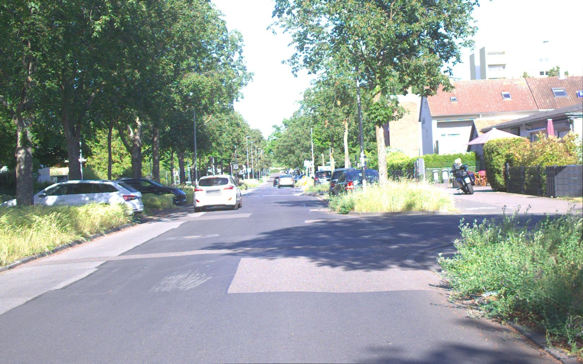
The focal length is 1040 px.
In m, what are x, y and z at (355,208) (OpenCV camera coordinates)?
(2.16, 0.98, 34.27)

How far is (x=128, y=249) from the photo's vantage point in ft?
71.3

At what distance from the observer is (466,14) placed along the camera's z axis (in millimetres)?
36055

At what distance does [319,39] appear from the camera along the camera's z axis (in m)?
35.4

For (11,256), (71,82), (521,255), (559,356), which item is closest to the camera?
(559,356)

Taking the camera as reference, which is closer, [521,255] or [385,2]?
[521,255]

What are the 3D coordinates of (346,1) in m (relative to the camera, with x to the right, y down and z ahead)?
(1.76, -5.47, 32.40)

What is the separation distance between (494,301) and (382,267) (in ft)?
18.6

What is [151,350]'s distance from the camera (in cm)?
875

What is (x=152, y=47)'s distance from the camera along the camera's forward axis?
135ft

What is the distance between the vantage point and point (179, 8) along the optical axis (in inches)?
1572

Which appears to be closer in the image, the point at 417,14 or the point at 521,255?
the point at 521,255

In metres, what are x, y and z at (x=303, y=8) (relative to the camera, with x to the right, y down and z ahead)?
(0.47, -5.67, 34.97)

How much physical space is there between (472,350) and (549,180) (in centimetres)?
2912

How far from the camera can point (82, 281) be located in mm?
15208

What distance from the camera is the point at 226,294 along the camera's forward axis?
12.7m

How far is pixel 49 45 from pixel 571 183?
1716 centimetres

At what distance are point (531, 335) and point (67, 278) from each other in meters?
8.95

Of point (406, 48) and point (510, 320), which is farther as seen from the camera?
point (406, 48)

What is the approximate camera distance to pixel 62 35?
96.0 feet

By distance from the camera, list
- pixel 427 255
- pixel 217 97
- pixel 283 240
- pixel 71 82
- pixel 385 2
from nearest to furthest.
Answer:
pixel 427 255 < pixel 283 240 < pixel 385 2 < pixel 71 82 < pixel 217 97

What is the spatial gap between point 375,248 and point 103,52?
1878 centimetres

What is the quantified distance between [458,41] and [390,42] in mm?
2755
